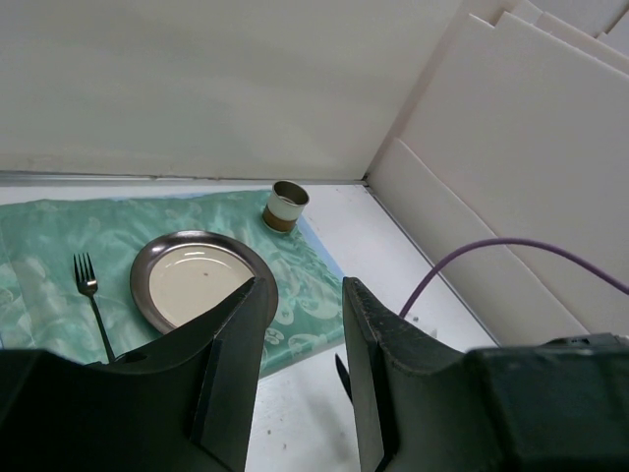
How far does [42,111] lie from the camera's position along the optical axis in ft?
1.868

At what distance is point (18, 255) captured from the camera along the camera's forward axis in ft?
1.636

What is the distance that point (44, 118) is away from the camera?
22.71 inches

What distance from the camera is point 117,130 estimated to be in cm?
64.9

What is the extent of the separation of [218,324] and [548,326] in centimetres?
89.0

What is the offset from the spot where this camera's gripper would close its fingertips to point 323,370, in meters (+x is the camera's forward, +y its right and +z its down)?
(0.447, 0.016, 0.183)

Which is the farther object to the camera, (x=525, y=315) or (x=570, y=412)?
(x=525, y=315)

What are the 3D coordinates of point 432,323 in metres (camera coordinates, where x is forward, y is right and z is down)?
(0.800, 0.241, 0.169)

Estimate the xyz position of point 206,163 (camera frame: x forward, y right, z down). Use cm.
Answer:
(80.2, -23.1, -16.3)

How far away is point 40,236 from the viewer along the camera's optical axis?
526 mm

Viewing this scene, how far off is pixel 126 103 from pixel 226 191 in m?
0.262

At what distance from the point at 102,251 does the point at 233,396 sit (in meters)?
0.548

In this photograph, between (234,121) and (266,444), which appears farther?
(234,121)

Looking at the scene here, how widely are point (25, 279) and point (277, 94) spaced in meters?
0.534

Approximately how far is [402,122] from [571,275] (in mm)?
548

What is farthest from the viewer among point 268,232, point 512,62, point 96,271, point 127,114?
point 512,62

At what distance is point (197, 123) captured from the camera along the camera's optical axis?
72.2 centimetres

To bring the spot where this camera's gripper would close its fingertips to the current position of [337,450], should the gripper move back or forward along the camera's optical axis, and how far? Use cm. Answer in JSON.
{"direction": "forward", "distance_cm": 36.8}

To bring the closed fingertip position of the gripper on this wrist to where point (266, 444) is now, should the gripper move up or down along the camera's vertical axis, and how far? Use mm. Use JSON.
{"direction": "down", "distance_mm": 240}

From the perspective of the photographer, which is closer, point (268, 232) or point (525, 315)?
point (268, 232)

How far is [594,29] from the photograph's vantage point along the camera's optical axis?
1.044 metres

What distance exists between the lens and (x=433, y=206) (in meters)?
0.989

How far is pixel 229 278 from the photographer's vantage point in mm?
626

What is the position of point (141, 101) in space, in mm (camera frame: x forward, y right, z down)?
(636, -294, -233)

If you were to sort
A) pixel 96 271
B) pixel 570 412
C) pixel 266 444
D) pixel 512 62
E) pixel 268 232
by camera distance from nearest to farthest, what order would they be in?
pixel 570 412, pixel 266 444, pixel 96 271, pixel 268 232, pixel 512 62

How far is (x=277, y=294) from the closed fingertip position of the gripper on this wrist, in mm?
484

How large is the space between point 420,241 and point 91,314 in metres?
0.783
